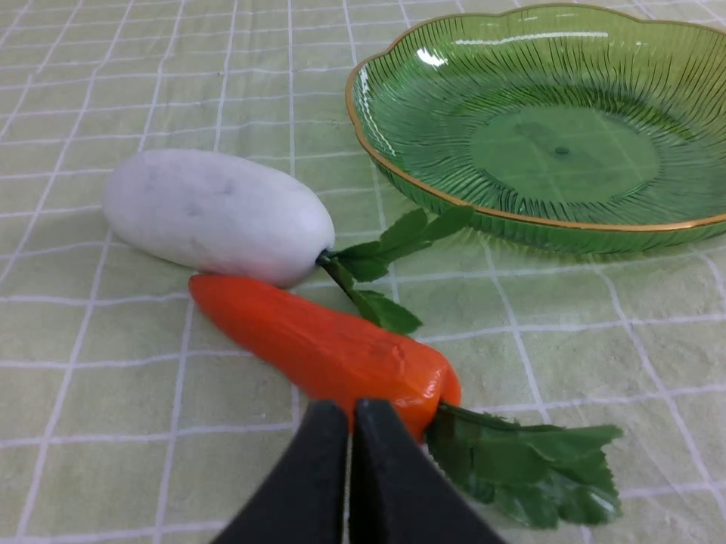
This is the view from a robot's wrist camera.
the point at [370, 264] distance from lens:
0.31 metres
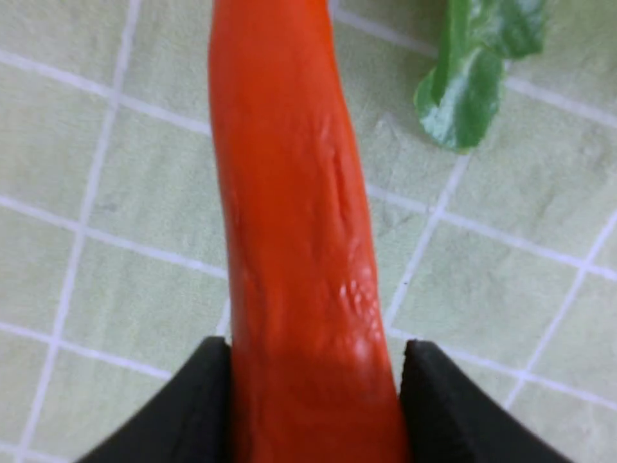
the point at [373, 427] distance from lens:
0.09 metres
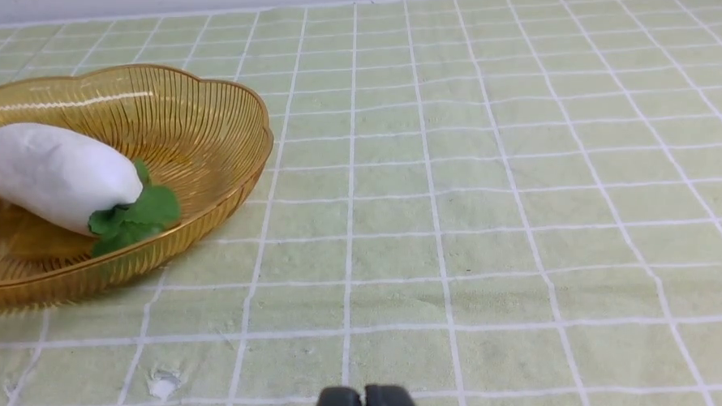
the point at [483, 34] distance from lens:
0.64 metres
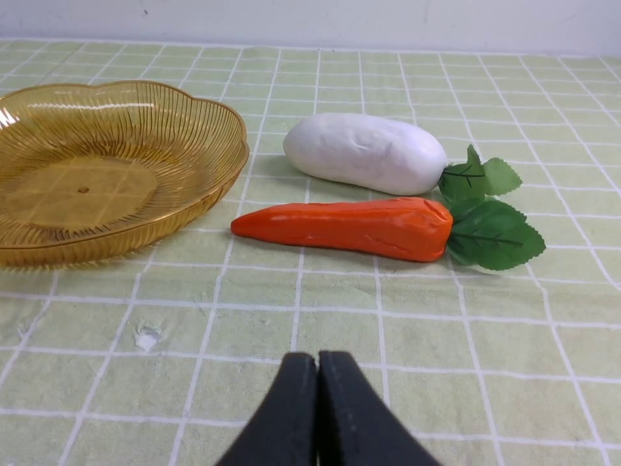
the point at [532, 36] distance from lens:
0.72 metres
